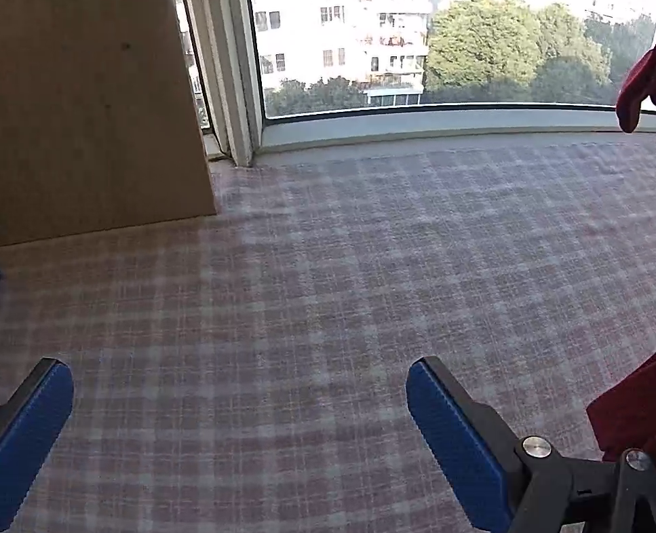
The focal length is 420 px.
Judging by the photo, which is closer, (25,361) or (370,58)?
(25,361)

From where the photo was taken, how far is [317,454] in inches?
11.88

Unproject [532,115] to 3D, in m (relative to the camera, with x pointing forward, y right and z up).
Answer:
(0.574, 0.335, 0.225)

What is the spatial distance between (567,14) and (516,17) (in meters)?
0.101

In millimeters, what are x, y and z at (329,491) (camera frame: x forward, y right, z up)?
(283, 8, -169)

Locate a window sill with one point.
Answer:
[450, 118]

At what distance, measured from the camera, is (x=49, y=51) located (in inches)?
10.98

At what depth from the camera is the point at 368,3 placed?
0.422 m

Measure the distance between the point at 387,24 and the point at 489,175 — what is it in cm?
22.7

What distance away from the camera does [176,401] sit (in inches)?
12.61

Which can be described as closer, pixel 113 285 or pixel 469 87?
pixel 113 285

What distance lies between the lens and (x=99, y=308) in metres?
0.370

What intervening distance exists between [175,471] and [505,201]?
1.484ft

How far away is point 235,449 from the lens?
30.0cm

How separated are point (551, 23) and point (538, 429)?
526 millimetres

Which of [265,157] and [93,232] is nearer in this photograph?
[93,232]

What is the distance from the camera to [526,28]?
1.561ft

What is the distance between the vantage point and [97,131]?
34.9 cm
